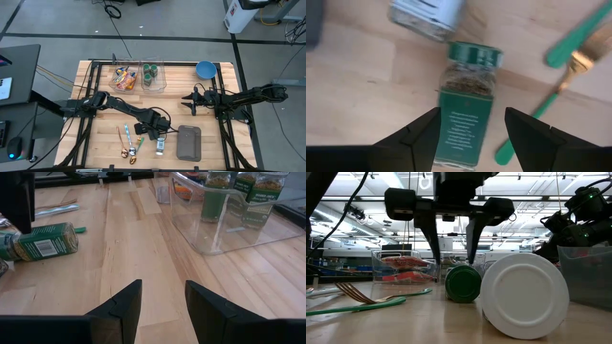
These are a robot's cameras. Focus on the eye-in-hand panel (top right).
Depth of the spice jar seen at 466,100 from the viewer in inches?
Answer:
approximately 4.3 in
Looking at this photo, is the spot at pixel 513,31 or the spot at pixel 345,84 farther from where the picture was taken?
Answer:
the spot at pixel 345,84
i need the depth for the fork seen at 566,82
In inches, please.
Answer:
approximately 5.6 in
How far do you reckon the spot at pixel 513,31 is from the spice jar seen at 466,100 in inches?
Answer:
approximately 3.1 in
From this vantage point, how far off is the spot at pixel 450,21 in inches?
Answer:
approximately 4.0 in
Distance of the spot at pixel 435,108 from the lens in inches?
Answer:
approximately 4.0 in
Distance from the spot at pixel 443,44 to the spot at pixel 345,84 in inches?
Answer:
approximately 4.5 in
